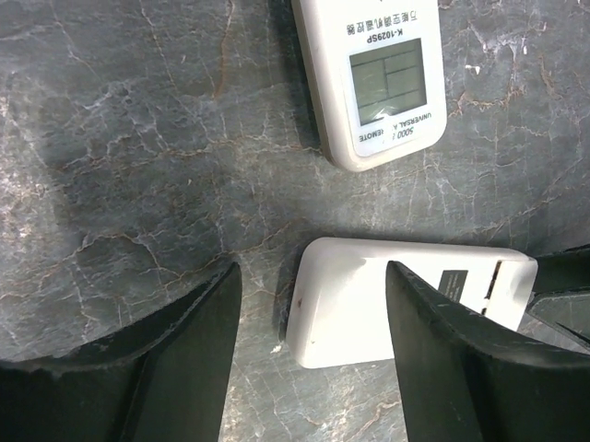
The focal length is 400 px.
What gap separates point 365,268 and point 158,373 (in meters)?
0.102

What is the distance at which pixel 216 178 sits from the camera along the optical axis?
140 mm

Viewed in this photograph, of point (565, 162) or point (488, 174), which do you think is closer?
point (488, 174)

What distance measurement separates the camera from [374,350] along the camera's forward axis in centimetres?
17.3

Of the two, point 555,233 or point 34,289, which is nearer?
point 34,289

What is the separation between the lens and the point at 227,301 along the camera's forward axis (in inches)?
4.97

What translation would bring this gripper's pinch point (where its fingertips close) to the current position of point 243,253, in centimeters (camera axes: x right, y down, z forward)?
(-2.6, -0.7, 0.4)

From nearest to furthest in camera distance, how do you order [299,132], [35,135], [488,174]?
[35,135] < [299,132] < [488,174]

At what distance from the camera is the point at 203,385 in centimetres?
9.9

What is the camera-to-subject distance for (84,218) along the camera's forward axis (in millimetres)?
127

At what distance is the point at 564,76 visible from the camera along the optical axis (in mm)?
199

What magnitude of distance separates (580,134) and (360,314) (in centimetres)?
17.0

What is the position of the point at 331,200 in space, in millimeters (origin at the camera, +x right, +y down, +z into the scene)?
(15, -8, 162)

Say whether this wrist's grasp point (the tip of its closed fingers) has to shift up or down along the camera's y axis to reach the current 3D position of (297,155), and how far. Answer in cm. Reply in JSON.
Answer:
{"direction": "up", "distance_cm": 4.4}

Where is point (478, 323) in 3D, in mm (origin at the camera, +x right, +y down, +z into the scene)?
(41, 23, 87)

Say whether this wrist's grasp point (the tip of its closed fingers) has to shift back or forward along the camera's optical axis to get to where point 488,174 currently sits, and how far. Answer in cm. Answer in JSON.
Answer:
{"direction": "forward", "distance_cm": 4.6}

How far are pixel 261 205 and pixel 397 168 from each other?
0.207ft

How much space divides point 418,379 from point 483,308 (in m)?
0.115

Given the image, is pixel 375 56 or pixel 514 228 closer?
pixel 375 56

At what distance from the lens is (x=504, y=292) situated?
0.198 meters

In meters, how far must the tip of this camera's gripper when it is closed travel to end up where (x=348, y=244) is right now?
0.020

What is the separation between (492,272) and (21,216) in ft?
0.634

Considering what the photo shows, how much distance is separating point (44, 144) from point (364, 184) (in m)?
0.112

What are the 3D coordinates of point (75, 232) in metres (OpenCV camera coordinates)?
(-0.068, 0.004, 0.127)

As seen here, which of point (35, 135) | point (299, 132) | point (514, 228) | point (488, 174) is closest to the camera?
point (35, 135)

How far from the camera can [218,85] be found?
13.2cm

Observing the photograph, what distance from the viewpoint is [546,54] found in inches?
7.41
